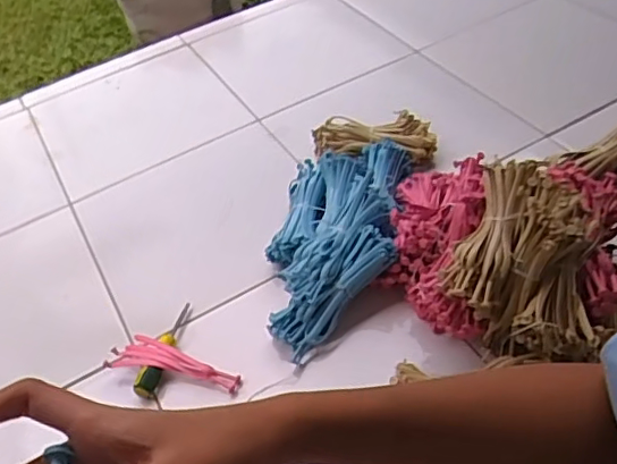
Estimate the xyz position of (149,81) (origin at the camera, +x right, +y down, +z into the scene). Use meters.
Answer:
(-0.351, -0.333, 1.419)

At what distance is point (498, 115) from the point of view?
1.32 m

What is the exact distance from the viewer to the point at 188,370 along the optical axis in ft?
2.81

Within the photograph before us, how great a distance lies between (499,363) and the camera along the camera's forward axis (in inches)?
30.43

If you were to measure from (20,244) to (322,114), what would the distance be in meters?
0.62

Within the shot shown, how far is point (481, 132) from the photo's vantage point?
1.35m

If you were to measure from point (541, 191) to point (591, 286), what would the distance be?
0.13m

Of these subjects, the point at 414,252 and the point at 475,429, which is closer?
the point at 475,429

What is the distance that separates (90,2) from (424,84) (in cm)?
147.6

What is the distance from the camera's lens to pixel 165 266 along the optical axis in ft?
4.09

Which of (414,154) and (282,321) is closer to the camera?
(282,321)

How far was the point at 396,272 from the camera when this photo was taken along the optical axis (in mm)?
882

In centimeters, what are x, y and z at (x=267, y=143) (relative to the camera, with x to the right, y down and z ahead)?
(-7.6, -16.2, 117.1)

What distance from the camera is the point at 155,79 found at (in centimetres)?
142.3

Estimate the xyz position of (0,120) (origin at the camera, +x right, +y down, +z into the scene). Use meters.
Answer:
(-0.633, -0.229, 1.335)

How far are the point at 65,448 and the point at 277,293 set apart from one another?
657mm

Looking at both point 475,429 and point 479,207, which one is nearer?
point 475,429

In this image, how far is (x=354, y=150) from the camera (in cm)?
109.0

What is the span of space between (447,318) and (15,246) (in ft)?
2.64

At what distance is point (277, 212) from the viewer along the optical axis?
1212mm

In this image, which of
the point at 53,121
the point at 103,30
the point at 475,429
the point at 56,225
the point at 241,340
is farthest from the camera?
the point at 103,30

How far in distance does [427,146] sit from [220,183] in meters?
0.38

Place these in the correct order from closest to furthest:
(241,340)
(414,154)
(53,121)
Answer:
1. (241,340)
2. (414,154)
3. (53,121)
